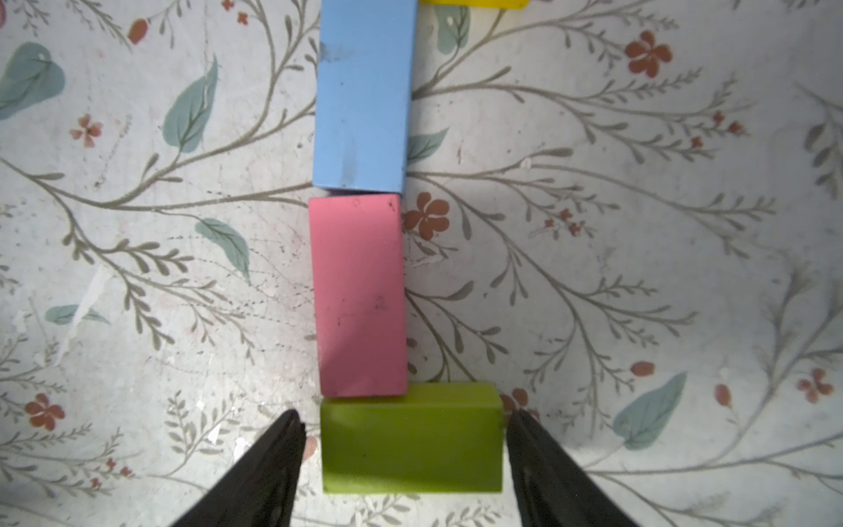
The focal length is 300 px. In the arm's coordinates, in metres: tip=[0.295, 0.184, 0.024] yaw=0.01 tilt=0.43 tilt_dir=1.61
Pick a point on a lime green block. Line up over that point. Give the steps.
Lime green block: at (411, 438)
Where the gripper would land: (410, 423)
Gap right in the image ≈ 0.000 m
Gap up in the image ≈ -0.005 m
Image right, in the arm's axes = (cos(yaw), sin(yaw)) = (cos(0.01), sin(0.01)) = (1.000, 0.010)
Image up, in the arm's axes = (-sin(yaw), cos(yaw)) = (-0.010, 1.000)
Move = gap right × image right + gap up × image up = 0.000 × (1.000, 0.010) + (-0.005) × (-0.010, 1.000) = (0.000, -0.005) m
Target = tip + move = (0.295, 0.184) + (0.000, -0.005) = (0.295, 0.179) m
Length of the move = √(0.000² + (-0.005)²) = 0.005 m
Lined up before the move (within 0.02 m)? 0.005 < 0.02, so yes
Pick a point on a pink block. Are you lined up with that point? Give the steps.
Pink block: at (359, 296)
Where the gripper would land: (410, 423)
Gap right in the image ≈ -0.017 m
Gap up in the image ≈ 0.039 m
Image right, in the arm's axes = (cos(yaw), sin(yaw)) = (cos(0.01), sin(0.01)) = (1.000, 0.010)
Image up, in the arm's axes = (-sin(yaw), cos(yaw)) = (-0.010, 1.000)
Move = gap right × image right + gap up × image up = -0.017 × (1.000, 0.010) + 0.039 × (-0.010, 1.000) = (-0.017, 0.039) m
Target = tip + move = (0.295, 0.184) + (-0.017, 0.039) = (0.278, 0.223) m
Length of the move = √((-0.017)² + 0.039²) = 0.043 m
Lined up (within 0.02 m)? 0.043 ≥ 0.02, so no
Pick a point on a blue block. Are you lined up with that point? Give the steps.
Blue block: at (362, 97)
Where the gripper would land: (410, 423)
Gap right in the image ≈ -0.016 m
Gap up in the image ≈ 0.096 m
Image right, in the arm's axes = (cos(yaw), sin(yaw)) = (cos(0.01), sin(0.01)) = (1.000, 0.010)
Image up, in the arm's axes = (-sin(yaw), cos(yaw)) = (-0.010, 1.000)
Move = gap right × image right + gap up × image up = -0.016 × (1.000, 0.010) + 0.096 × (-0.010, 1.000) = (-0.017, 0.096) m
Target = tip + move = (0.295, 0.184) + (-0.017, 0.096) = (0.278, 0.280) m
Length of the move = √((-0.017)² + 0.096²) = 0.097 m
Lined up (within 0.02 m)? 0.097 ≥ 0.02, so no
